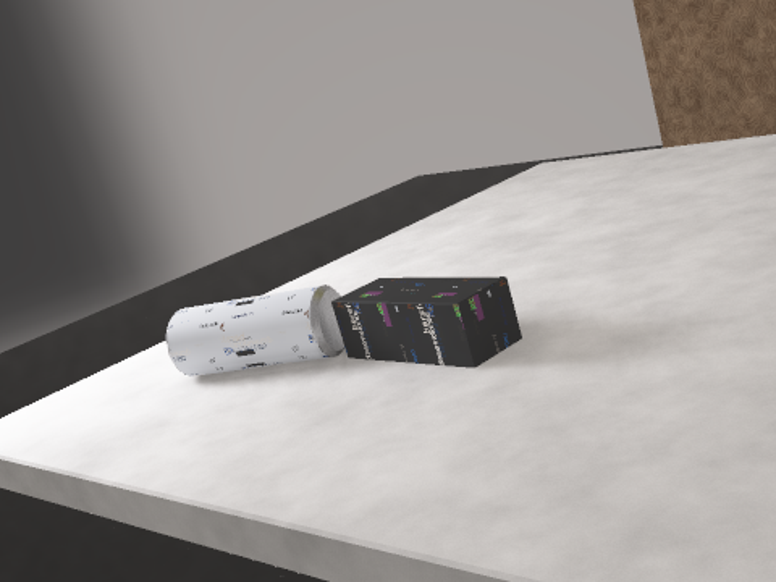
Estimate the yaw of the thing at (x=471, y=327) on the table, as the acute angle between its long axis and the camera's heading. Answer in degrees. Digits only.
39

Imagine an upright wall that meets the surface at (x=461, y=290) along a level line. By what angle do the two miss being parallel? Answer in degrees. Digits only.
89

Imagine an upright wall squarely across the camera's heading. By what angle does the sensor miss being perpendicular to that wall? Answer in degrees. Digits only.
76

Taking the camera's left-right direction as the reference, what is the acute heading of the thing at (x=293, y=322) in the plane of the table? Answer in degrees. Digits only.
23

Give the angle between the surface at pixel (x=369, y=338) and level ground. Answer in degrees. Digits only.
90

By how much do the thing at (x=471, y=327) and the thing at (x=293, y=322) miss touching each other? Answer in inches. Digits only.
0.3

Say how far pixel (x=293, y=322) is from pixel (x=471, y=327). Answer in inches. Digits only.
5.9

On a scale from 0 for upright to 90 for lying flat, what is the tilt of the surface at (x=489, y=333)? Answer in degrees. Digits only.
0

